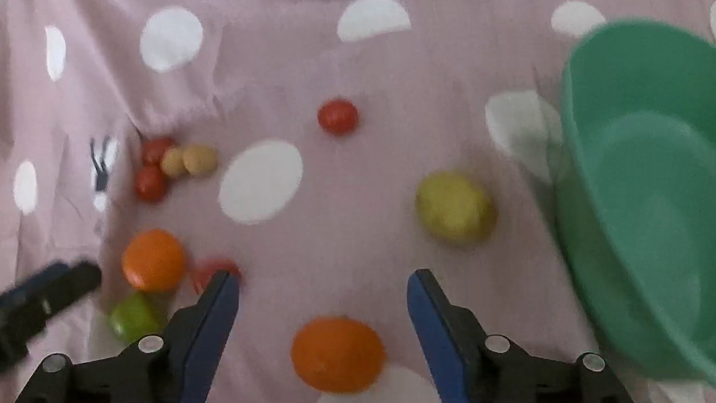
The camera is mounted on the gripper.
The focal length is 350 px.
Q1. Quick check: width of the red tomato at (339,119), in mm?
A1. 27 millimetres

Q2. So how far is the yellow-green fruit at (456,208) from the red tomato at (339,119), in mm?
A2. 111 millimetres

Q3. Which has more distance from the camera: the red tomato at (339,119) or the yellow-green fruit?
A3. The red tomato

